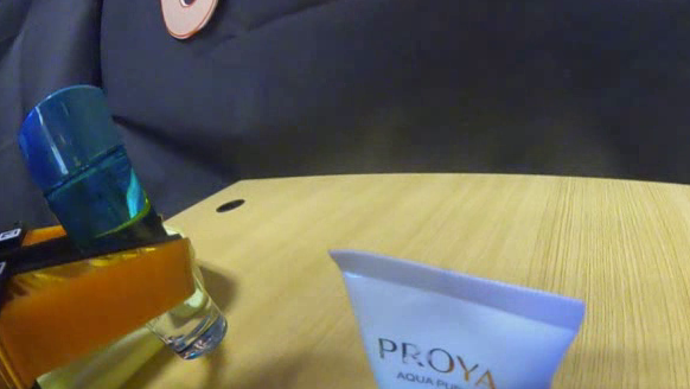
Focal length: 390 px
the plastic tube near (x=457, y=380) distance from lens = 71 mm.
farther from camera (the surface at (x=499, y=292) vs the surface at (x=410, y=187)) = The surface at (x=410, y=187).
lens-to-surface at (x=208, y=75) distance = 665 mm.
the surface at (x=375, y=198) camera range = 506 mm.
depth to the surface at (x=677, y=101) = 293 mm.
